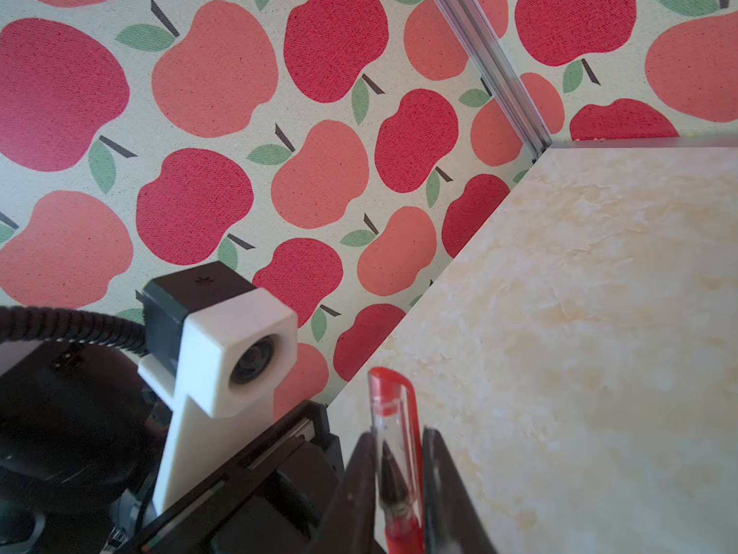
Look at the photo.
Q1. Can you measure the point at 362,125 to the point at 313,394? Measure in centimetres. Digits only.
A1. 51.1

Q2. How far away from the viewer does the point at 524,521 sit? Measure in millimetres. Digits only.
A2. 297

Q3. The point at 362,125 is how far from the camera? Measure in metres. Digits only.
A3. 0.569

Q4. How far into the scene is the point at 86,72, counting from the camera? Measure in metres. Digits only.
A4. 0.462

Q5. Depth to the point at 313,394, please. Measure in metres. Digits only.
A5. 0.713

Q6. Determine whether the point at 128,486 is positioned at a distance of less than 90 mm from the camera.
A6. no

